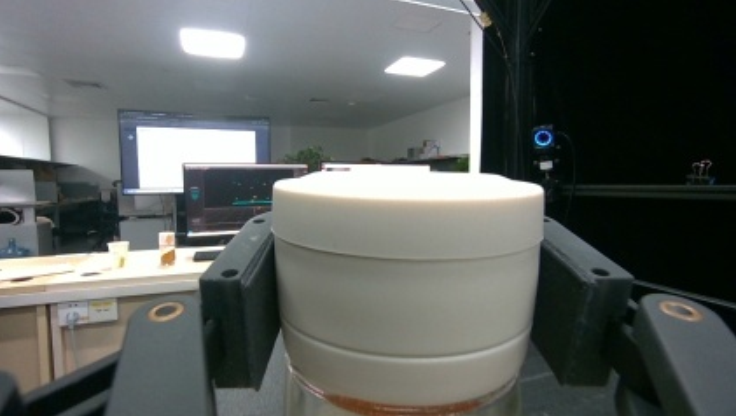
Looking through the camera, pixel x=231, y=16 is about 3302 millimetres away.
Relative to the camera, pixel x=495, y=259 sits at a depth of 68 millimetres.
The direct distance between pixel x=572, y=107 and pixel x=231, y=16 works out to 3112 millimetres.
From where the picture was taken, pixel x=16, y=151 is about 4493 millimetres away.
From pixel x=16, y=151 to pixel x=495, y=259 it is 6152 millimetres.
Between pixel x=46, y=72 and pixel x=652, y=163, the greater distance from the camera belongs to pixel x=46, y=72.
Along the camera's viewing axis, pixel x=572, y=107 is 1180 millimetres out.
Pixel x=604, y=161 is at a depth of 1104 millimetres.
